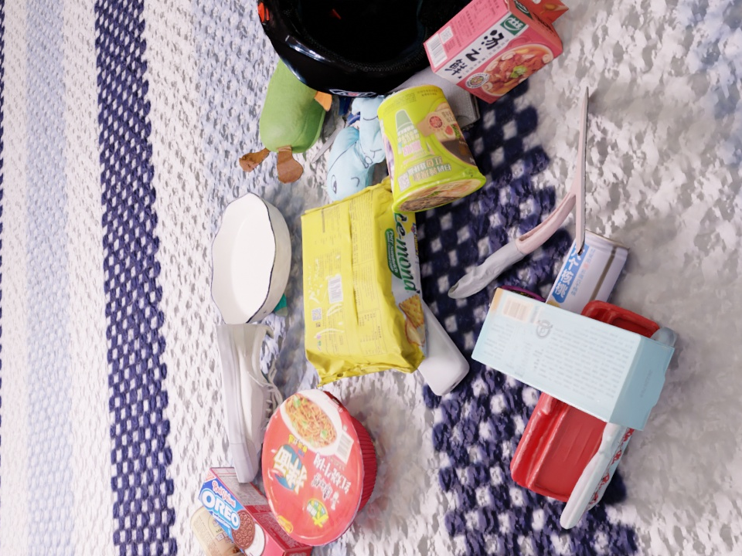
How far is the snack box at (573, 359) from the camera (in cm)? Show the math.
Endpoints: (482, 325), (660, 392)
Physical span ≈ 17.0 cm
Apparent span = √((660 − 482)² + (392 − 325)²) = 190 px
Focal length ≈ 710 px
Depth = focal length × physical span / apparent span = 710 × 17.0 / 190 = 63.5 cm
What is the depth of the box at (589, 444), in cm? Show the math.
Endpoints: (657, 323), (561, 525)
Physical span ≈ 20.5 cm
Apparent span = √((657 − 561)² + (525 − 323)²) = 224 px
Depth = focal length × physical span / apparent span = 710 × 20.5 / 224 = 65.0 cm
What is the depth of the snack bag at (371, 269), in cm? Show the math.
Endpoints: (385, 179), (404, 372)
Physical span ≈ 24.1 cm
Apparent span = √((404 − 385)² + (372 − 179)²) = 194 px
Depth = focal length × physical span / apparent span = 710 × 24.1 / 194 = 88.2 cm
